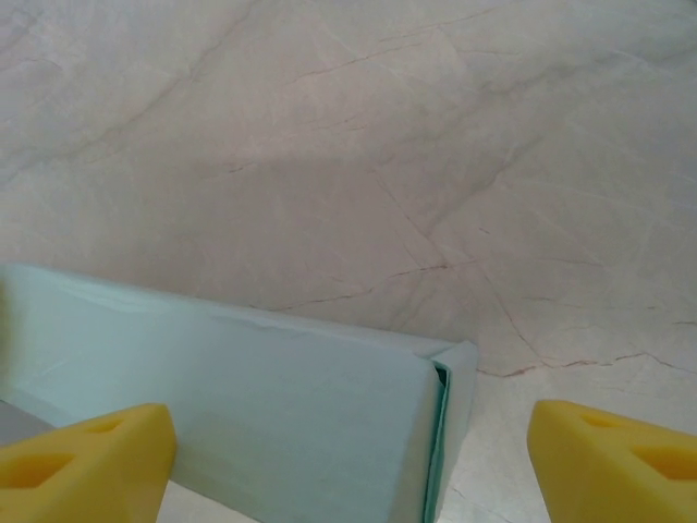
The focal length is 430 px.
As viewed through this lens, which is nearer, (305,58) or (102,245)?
(305,58)

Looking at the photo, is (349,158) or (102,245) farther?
(102,245)

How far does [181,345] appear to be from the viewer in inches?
4.39

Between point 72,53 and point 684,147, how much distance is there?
1.199 ft

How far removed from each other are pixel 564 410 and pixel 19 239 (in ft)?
1.15

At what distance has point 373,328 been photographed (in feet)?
0.66

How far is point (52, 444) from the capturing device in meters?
0.07

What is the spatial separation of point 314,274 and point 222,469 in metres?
0.12

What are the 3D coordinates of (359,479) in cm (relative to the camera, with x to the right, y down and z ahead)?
(0.3, 4.4, 8.7)

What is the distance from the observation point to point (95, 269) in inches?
10.57

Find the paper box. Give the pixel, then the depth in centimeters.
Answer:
(251,392), 10.2 centimeters

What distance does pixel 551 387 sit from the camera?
0.17 metres

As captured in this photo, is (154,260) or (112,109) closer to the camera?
(154,260)

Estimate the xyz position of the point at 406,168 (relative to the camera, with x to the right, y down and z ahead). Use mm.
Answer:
(30, -45, 203)

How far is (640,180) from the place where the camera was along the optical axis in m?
0.17

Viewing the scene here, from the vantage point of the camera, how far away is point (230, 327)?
10.9 cm

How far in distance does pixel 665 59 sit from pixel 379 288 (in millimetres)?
149

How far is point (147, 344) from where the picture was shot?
0.12 metres
